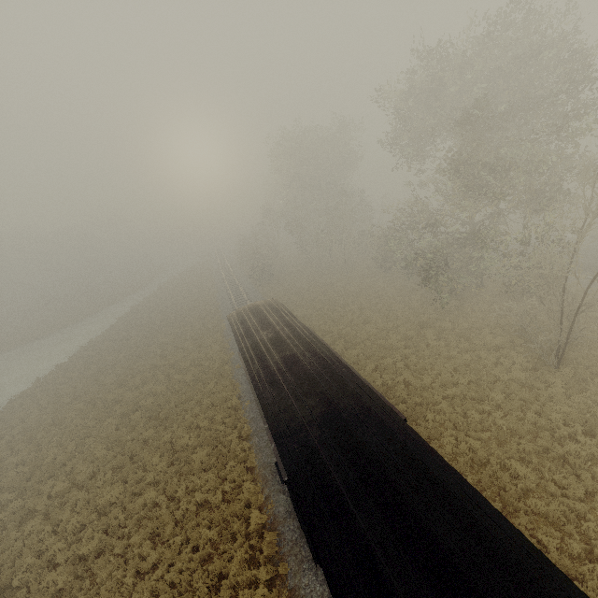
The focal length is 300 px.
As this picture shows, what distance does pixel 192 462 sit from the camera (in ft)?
48.8

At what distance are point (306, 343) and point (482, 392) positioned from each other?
941 centimetres

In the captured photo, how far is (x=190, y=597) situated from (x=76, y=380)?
81.0ft

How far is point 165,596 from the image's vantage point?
10.4 metres

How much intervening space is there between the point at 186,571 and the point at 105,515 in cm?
600

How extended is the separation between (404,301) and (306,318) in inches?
360

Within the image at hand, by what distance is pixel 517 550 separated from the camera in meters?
5.11

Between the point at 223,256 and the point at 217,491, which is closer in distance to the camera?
the point at 217,491

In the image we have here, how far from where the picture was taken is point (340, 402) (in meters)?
9.23

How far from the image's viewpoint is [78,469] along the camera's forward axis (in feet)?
56.0

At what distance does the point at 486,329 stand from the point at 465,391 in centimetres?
642

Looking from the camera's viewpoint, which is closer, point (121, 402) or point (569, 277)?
point (121, 402)

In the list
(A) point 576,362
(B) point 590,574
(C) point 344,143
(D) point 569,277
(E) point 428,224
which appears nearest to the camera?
(B) point 590,574

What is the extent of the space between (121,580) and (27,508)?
849 centimetres

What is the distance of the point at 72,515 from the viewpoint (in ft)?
46.6

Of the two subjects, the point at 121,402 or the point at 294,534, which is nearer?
the point at 294,534

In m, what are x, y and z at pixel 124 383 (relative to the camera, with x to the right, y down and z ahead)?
(-14.58, 7.07, 25.02)

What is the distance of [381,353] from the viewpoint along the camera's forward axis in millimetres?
20359

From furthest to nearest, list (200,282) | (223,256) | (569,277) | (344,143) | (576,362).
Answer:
(223,256), (200,282), (344,143), (569,277), (576,362)

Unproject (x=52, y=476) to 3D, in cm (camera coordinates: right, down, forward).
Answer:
(-1431, 1029, 1738)

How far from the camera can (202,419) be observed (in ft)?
59.7

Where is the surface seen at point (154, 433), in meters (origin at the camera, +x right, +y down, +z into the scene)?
(-8.93, 8.30, 18.50)
